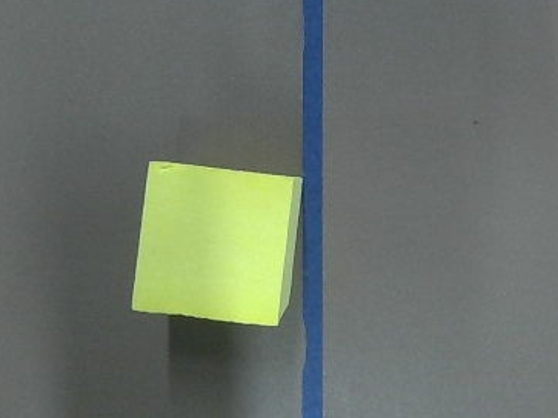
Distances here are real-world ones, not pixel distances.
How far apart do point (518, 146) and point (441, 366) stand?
0.12 meters

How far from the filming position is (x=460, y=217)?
34.7 cm

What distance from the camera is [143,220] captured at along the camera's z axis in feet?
0.98

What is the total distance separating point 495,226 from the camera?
34.5cm

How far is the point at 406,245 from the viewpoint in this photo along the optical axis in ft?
1.15

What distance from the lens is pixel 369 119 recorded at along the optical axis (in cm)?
34.9

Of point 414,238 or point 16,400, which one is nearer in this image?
point 414,238

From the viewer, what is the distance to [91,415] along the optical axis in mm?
369

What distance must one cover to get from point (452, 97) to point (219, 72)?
0.384ft

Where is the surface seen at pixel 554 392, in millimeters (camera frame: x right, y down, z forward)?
(137, 92, 346)

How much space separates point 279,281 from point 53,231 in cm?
13.4

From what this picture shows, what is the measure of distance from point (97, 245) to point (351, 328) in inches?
5.22

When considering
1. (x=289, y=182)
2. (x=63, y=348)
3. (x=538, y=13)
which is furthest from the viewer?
(x=63, y=348)

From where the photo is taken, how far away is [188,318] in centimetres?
36.3

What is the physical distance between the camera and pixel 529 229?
13.54 inches

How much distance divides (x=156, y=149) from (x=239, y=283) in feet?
0.32

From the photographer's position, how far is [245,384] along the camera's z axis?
36.1 centimetres

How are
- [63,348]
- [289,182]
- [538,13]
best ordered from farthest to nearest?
[63,348]
[538,13]
[289,182]

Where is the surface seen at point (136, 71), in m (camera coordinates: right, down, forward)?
(-0.071, -0.069, 0.360)

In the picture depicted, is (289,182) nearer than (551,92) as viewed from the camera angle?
Yes

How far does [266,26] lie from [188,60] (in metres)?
0.04

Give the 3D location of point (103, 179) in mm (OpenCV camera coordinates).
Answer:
(-86, -15, 364)

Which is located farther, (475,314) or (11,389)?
(11,389)
